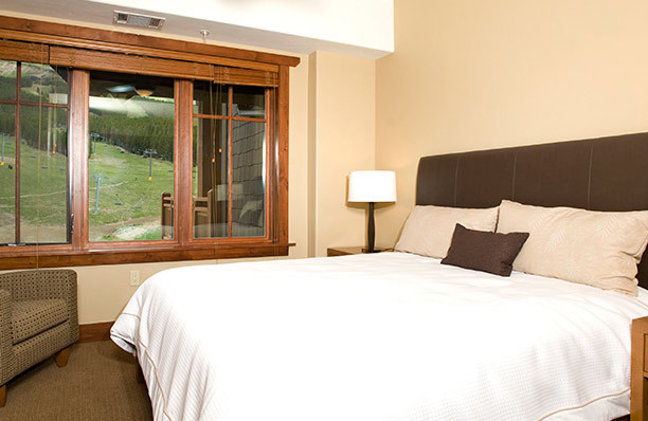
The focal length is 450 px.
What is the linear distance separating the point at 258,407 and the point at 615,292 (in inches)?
67.4

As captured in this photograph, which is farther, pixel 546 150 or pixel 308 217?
pixel 308 217

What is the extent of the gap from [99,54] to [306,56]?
181 cm

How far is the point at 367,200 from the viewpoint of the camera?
378cm

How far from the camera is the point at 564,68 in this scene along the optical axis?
2665 millimetres

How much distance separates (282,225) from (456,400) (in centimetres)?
297

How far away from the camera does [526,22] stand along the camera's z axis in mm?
2883

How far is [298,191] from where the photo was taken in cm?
422

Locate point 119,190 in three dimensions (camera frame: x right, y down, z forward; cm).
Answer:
(-168, -16, 360)

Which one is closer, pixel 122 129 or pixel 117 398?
pixel 117 398

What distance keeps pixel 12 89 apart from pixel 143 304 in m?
2.16

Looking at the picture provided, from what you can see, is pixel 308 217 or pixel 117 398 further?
pixel 308 217

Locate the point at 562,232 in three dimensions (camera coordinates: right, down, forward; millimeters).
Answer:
(1211, 109, 2298)

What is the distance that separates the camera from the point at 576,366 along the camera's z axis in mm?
1558

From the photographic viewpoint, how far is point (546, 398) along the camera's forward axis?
146cm

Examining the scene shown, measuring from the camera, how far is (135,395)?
2.51 meters

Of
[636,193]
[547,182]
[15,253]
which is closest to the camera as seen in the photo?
[636,193]

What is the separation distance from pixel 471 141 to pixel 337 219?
1478 mm

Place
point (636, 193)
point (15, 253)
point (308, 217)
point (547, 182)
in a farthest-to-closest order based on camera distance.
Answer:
point (308, 217) → point (15, 253) → point (547, 182) → point (636, 193)

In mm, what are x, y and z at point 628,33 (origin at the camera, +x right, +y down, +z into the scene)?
(1587, -927, 2342)

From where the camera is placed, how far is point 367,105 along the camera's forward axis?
440 centimetres

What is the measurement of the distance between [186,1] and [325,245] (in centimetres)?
238

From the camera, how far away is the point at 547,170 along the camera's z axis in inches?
105
